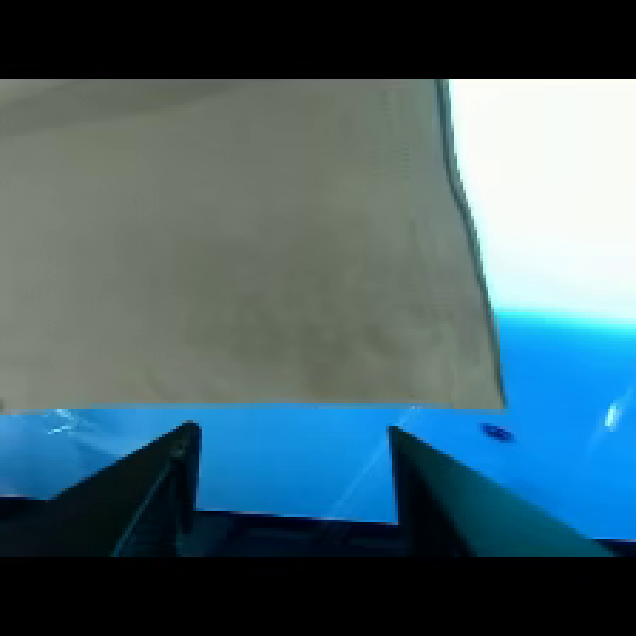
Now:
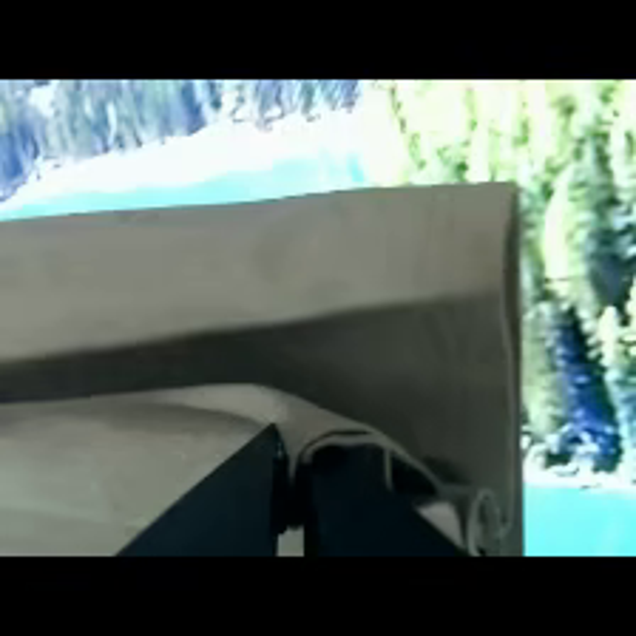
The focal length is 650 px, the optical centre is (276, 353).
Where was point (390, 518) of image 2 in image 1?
on the gripper
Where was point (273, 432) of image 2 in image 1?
on the gripper
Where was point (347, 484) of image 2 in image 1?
on the gripper
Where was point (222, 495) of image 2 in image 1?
on the gripper
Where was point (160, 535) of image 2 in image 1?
on the gripper
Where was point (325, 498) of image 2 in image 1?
on the gripper
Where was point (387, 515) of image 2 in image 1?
on the gripper
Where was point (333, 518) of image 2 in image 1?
on the gripper
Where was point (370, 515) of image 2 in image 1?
on the gripper
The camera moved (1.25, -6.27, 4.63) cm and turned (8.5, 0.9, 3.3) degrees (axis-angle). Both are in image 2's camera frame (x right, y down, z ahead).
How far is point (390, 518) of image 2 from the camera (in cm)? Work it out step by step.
Match in image 1: it moves with the camera, so can't triangulate
Estimated depth ≈ 11.1 cm
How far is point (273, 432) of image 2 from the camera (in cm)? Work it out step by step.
Match in image 1: it moves with the camera, so can't triangulate
Estimated depth ≈ 15.7 cm
